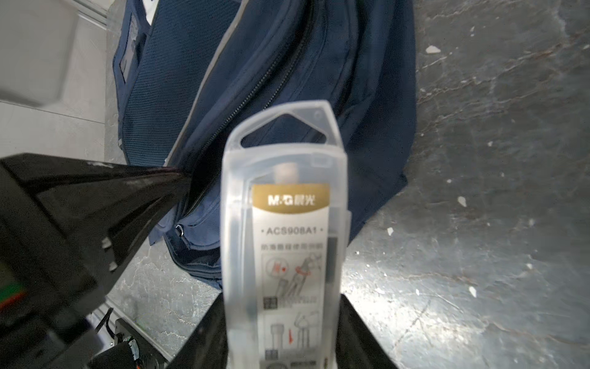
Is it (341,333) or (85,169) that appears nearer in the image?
(341,333)

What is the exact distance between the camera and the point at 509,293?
0.426ft

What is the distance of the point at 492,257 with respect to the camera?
0.134 metres

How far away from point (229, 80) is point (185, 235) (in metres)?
0.118

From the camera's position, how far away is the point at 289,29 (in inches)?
4.14

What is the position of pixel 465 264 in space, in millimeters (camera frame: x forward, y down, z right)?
(142, 51, 125)

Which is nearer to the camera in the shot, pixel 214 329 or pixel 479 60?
pixel 214 329

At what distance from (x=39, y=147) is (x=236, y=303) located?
0.767 meters

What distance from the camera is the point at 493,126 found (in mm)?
135

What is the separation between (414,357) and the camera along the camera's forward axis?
157 mm

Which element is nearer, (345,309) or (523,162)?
(345,309)

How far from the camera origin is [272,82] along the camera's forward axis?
0.115 metres

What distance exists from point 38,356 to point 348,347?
10.1 centimetres

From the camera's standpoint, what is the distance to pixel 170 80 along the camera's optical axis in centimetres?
16.6

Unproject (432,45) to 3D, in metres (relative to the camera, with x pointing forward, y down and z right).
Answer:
(0.153, -0.097, 0.111)

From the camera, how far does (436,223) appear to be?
15.1 centimetres

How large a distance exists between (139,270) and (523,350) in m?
0.537
